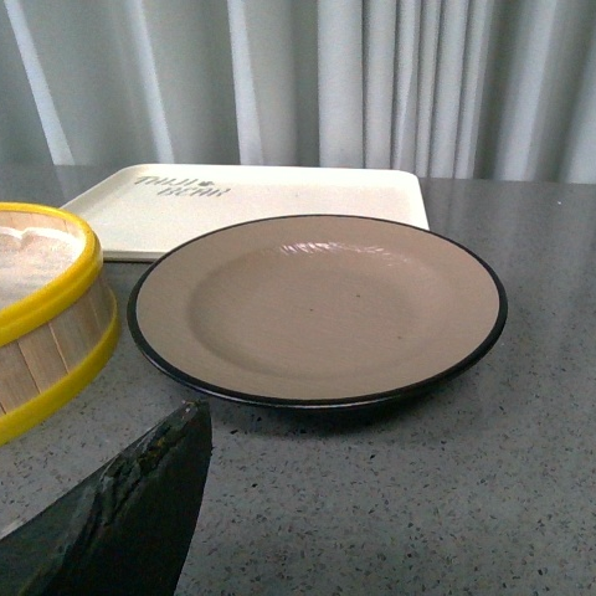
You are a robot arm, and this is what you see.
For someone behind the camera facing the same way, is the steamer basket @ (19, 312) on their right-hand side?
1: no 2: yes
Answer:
1
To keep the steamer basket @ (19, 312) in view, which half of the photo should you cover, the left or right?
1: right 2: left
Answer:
1
